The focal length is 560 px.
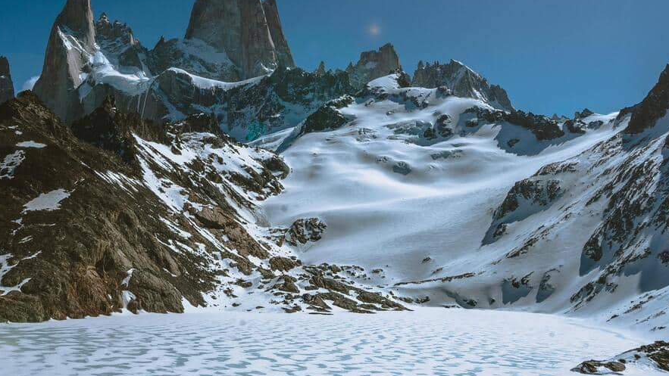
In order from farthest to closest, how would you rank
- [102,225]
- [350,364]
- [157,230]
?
1. [157,230]
2. [102,225]
3. [350,364]

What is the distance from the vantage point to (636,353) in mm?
33178

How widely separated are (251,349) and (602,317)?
5670 cm

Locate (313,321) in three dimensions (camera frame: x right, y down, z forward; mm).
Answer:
(-2570, 11384, 49700)

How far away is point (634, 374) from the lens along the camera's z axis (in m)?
28.9

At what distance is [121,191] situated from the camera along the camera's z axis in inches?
2540

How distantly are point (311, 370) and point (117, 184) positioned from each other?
51173 millimetres

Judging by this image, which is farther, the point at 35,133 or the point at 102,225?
the point at 35,133

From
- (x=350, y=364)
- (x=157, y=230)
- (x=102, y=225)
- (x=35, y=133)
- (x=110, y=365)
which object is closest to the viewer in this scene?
(x=110, y=365)

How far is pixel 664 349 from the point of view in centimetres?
3277

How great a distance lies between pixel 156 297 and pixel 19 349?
21.9 meters

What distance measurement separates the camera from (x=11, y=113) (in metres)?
57.4

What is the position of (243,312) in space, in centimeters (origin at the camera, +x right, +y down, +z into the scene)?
(-962, 1213, 5523)

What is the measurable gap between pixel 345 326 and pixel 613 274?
180ft

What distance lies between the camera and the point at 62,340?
25.2 m

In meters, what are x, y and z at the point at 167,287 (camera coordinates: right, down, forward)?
(-14.76, 8.53, 46.63)

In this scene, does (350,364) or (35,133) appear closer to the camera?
(350,364)

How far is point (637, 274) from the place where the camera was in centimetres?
8221

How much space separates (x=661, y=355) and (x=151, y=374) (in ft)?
82.4

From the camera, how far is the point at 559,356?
35479 mm

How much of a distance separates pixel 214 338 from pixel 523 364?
15495 mm

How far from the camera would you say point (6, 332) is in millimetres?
26070

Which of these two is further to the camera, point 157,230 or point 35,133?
point 157,230
